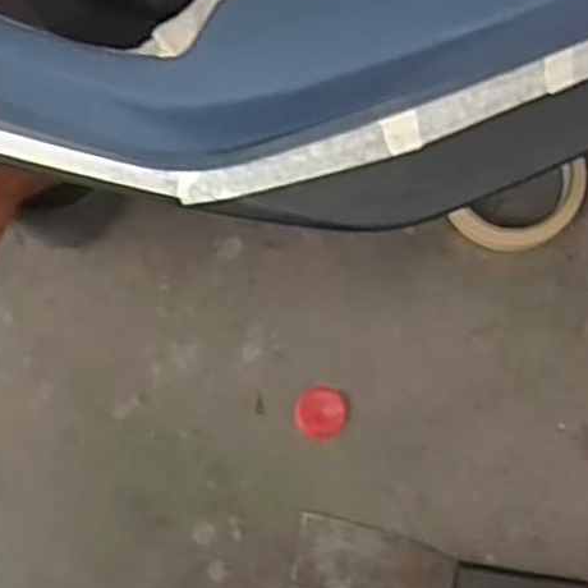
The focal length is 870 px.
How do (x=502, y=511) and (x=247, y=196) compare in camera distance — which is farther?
(x=502, y=511)

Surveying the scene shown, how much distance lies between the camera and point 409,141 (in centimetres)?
40.4

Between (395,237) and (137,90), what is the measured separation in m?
0.281

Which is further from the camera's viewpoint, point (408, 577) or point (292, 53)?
point (408, 577)

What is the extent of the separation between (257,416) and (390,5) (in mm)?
307

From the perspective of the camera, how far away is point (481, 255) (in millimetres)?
594

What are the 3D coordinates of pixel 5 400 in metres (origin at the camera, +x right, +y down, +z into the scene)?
(-0.198, 0.074, 0.609)

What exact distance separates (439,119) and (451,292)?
20.9 centimetres

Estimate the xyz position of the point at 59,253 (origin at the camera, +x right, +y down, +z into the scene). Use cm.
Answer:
(-16.3, -2.8, 61.8)

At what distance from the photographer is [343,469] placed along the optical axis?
581 millimetres

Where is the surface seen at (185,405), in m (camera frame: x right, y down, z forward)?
(-0.073, 0.076, 0.594)

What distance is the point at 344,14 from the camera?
1.211 feet

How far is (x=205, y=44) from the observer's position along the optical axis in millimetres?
361

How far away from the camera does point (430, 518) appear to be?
570mm

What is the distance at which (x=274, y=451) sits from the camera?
586 millimetres

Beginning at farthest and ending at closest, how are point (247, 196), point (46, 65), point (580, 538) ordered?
point (580, 538)
point (247, 196)
point (46, 65)

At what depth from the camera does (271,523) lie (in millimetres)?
578

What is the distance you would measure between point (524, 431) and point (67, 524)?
314 mm

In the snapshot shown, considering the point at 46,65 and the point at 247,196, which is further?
the point at 247,196

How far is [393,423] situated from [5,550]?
0.273m

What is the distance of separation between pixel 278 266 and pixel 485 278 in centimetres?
14.3

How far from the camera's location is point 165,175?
412 mm

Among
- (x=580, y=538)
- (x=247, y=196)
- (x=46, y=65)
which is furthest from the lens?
(x=580, y=538)
